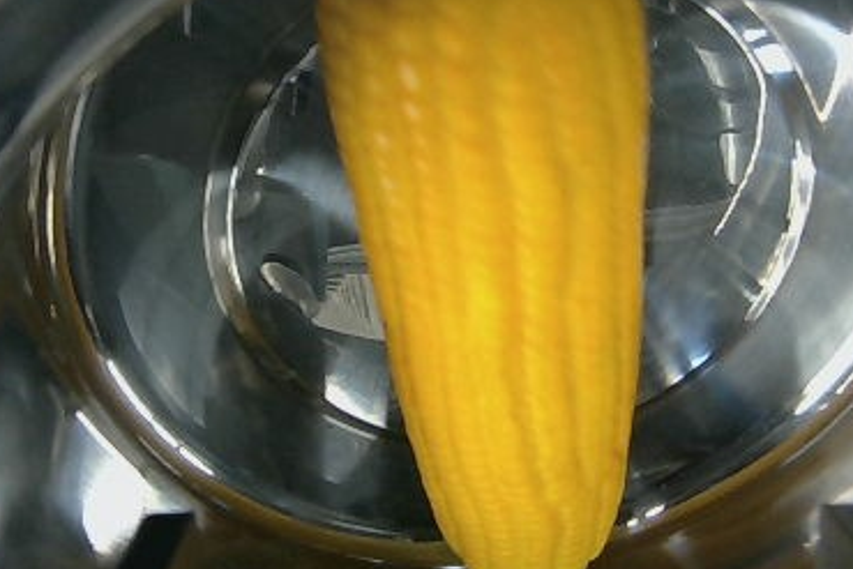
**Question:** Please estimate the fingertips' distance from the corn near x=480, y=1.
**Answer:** 8.0 cm

